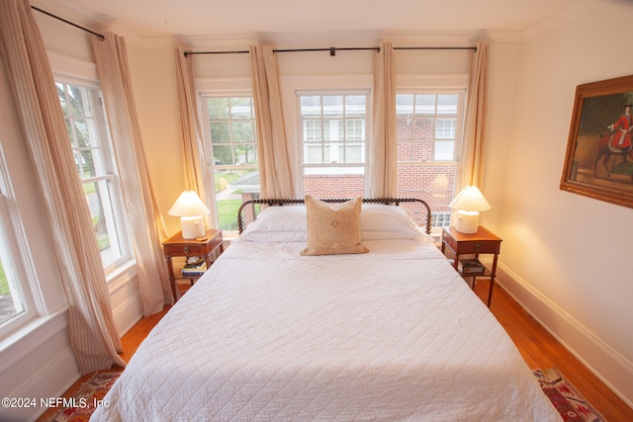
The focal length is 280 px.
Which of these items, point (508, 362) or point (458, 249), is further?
point (458, 249)

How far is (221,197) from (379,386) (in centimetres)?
262

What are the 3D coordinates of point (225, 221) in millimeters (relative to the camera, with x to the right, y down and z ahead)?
(-1085, 129, 3369)

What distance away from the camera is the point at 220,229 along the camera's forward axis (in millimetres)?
3057

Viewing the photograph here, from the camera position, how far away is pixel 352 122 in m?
3.01

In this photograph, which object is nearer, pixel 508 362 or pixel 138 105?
pixel 508 362

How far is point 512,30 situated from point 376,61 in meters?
1.29

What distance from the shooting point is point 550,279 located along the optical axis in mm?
2451

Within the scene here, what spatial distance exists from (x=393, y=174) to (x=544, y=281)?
1.64 metres

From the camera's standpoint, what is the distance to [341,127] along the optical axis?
119 inches

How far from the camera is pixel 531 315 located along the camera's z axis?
2.62 meters

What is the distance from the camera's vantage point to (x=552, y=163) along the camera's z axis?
2400 millimetres

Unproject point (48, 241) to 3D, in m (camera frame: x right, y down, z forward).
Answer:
(-1.70, 0.20, 1.81)

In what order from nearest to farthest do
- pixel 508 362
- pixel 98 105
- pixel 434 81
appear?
pixel 508 362
pixel 98 105
pixel 434 81

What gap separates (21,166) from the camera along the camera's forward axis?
166 centimetres

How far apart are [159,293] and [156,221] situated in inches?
27.4

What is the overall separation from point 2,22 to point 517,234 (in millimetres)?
4173

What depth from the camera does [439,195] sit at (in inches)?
128

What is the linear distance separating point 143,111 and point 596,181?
3.80 m

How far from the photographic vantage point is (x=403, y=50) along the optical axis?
2.77m

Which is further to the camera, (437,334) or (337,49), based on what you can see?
(337,49)

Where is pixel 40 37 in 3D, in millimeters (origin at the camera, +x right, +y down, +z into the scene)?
(-1647, -1037, 1691)

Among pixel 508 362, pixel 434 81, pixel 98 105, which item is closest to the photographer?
pixel 508 362
